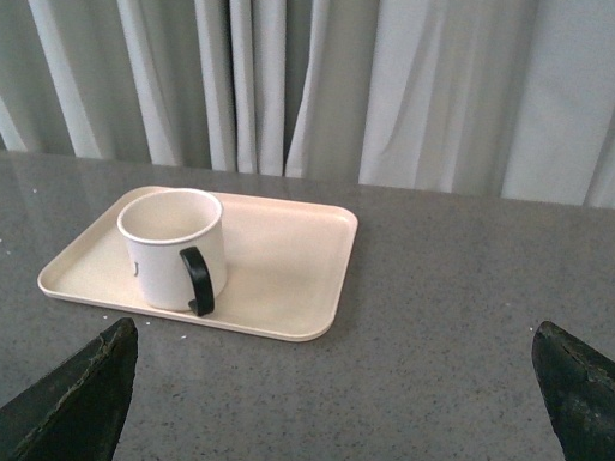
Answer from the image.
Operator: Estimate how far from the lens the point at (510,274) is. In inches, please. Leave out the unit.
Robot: 20
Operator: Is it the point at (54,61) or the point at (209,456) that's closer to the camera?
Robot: point at (209,456)
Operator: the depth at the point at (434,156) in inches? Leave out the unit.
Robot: 24
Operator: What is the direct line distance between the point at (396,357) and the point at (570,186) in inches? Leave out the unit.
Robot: 14
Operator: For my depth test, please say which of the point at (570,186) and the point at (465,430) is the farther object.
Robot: point at (570,186)
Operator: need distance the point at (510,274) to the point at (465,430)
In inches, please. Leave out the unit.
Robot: 8
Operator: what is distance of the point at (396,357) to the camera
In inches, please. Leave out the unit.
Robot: 16
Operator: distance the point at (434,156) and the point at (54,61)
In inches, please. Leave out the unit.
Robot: 21
